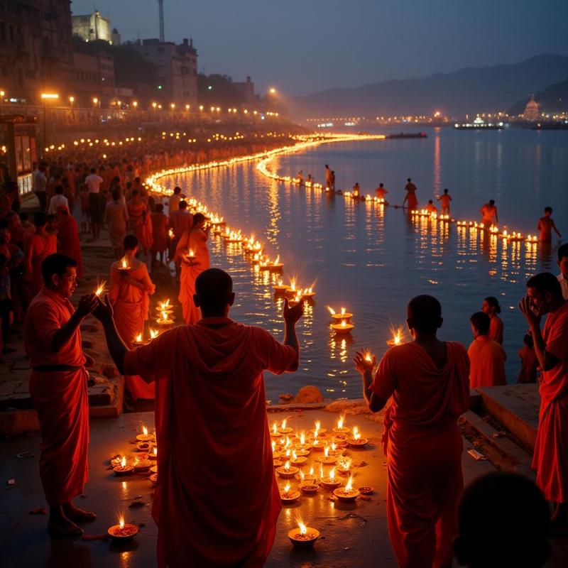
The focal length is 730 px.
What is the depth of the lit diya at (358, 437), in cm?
660.5
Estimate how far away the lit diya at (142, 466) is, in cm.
605.9
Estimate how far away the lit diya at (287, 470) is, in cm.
596.1
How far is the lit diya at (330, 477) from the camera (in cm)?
577.7
